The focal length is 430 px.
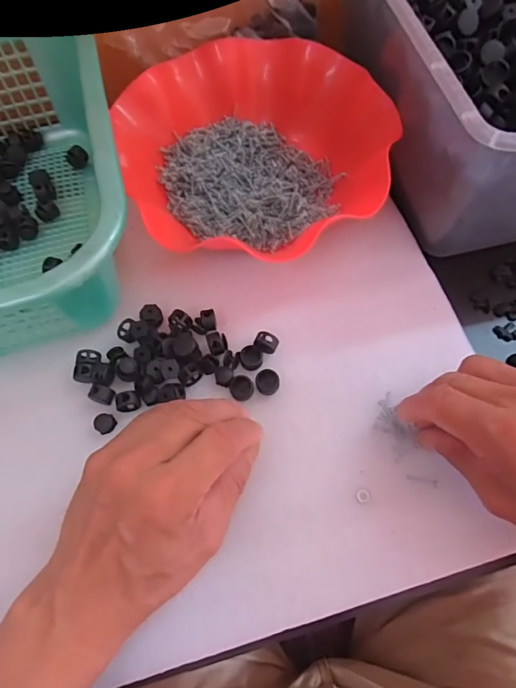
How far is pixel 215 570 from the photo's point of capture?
0.889ft

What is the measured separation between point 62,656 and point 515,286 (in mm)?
390

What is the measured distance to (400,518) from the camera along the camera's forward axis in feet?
0.907

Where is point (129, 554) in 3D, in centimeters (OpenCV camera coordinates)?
(-6.0, 9.8, 20.2)

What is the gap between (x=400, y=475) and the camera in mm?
288

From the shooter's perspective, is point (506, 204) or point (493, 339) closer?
point (506, 204)

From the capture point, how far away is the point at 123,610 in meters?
0.208

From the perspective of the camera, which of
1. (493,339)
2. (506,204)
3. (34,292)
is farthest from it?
(493,339)

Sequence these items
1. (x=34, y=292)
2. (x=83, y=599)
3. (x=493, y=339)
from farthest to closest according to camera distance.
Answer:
(x=493, y=339) > (x=34, y=292) > (x=83, y=599)

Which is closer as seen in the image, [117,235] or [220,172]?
[117,235]

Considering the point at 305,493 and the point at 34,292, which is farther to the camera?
the point at 305,493

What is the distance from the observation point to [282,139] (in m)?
0.410

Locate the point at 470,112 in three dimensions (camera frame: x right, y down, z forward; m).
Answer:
(0.117, -0.128, 0.239)

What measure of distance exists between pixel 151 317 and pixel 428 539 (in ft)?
0.794

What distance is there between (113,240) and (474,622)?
16.27 inches

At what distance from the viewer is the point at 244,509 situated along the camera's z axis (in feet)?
0.930

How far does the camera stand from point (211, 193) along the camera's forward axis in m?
0.363

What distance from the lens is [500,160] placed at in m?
0.252

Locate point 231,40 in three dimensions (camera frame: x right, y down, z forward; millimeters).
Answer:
(-23, -270, 387)

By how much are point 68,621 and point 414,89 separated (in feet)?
1.245

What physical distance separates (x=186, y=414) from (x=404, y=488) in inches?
6.08

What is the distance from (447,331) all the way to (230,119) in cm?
27.1

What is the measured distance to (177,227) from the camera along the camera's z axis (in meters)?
0.345
